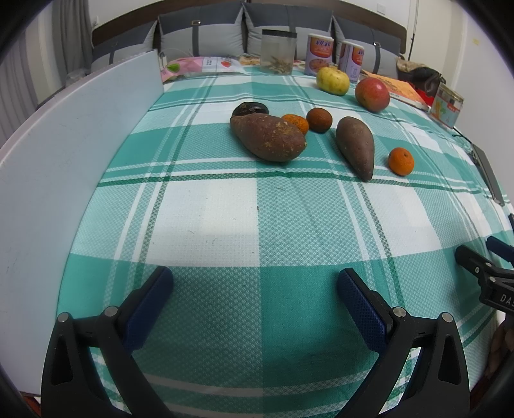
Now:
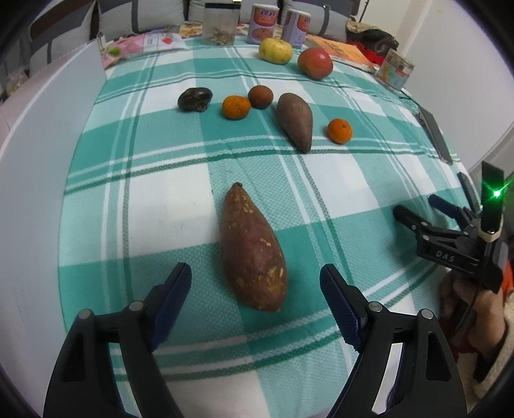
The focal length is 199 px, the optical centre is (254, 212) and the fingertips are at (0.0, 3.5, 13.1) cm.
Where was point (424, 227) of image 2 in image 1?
[488, 268]
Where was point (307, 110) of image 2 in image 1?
[369, 133]
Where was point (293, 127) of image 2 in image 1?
[354, 150]
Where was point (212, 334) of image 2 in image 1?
[218, 378]
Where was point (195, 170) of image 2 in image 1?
[241, 183]
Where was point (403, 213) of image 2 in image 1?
[467, 253]
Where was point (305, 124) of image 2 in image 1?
[367, 147]
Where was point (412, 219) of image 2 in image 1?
[476, 260]
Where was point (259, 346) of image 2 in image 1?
[276, 403]
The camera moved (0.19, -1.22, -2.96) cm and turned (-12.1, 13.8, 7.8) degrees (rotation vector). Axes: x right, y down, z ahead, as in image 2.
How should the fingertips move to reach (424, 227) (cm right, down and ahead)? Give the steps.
Same point in image 1: (488, 268)
Lens distortion: too large to triangulate
Depth by eye ~ 14.4 cm
Right of the camera ~ 17.0 cm
Down from the camera ~ 1.5 cm
Offset = (right, down, depth) - fingertips = (17.0, 1.5, 14.4) - (0.0, 3.5, 13.1) = (17.0, -2.0, 1.3) cm
Between the fingers? no
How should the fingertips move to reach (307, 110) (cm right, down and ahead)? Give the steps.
Same point in image 1: (369, 133)
Lens distortion: significant, but it mostly cancels in the depth
Without the rotation = (369, 133) rotated by (12.1, -13.8, -7.8) degrees = (307, 78)
Shift in y = 78 - 110 = -32 px
Pixels from centre = 78 - 212 = -134 px
Depth = (focal length * move down - pixels from centre * move ahead) / shift = (199 * (-1.22) - (-134) * (-2.96)) / (-32) = (-242.78 - 396.64) / (-32) = -639.42 / (-32) = 20.0 cm
Right of the camera ~ 6.1 cm
Down from the camera ~ -11.7 cm
Offset = (right, down, depth) - fingertips = (6.1, -11.7, 20.0) - (0.0, 3.5, 13.1) = (6.1, -15.2, 6.9) cm
Between the fingers? no
